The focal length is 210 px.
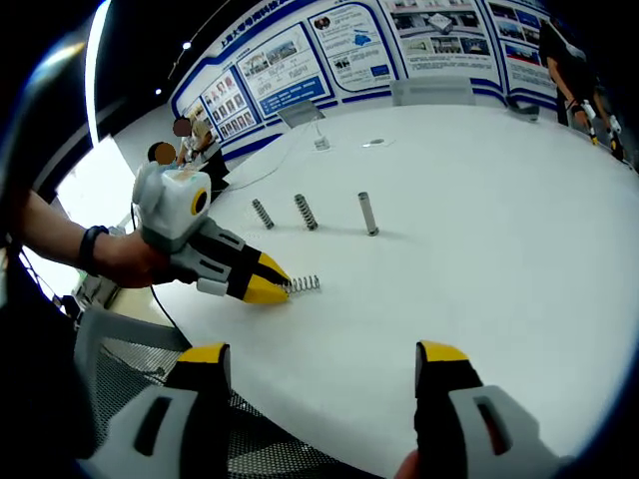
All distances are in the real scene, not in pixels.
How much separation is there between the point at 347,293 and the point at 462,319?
0.117 metres

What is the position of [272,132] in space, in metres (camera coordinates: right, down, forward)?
(-0.744, -1.665, 2.649)

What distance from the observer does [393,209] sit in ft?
0.927

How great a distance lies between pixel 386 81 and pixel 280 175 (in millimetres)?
1894

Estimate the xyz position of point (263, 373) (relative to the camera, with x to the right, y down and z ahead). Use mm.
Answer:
(-59, 124, 173)

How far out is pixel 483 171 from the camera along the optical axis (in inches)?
10.78

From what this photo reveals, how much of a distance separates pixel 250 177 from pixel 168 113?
15.677ft

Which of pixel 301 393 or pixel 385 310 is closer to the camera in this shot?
pixel 301 393

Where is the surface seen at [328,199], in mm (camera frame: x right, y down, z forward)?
(9, -84, 361)

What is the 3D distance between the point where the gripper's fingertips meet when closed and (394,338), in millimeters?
69

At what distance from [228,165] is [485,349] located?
4.380 metres

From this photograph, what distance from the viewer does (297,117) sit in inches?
57.46

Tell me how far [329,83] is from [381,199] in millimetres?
2265

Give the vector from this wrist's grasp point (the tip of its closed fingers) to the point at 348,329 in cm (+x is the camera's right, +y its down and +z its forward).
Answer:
(1.9, 1.4, 5.7)

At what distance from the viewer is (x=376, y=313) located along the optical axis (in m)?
0.184

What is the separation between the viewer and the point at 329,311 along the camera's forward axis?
0.203 metres

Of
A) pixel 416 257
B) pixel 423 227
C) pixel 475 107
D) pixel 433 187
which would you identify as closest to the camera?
pixel 416 257

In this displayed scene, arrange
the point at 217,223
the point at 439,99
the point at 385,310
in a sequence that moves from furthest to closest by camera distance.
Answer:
the point at 439,99
the point at 217,223
the point at 385,310

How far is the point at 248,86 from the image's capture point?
2.133 m

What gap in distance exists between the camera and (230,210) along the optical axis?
50.4cm

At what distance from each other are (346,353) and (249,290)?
4.32 inches

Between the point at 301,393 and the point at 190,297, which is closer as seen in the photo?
the point at 301,393

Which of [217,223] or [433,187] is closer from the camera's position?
[433,187]

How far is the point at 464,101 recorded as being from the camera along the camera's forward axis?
0.645 m

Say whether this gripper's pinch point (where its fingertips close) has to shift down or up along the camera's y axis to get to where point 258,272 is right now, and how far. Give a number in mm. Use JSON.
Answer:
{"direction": "up", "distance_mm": 33}

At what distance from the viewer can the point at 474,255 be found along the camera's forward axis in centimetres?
18.3

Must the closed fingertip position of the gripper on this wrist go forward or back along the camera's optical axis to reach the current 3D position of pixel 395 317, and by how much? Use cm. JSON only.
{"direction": "forward", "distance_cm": 4.9}
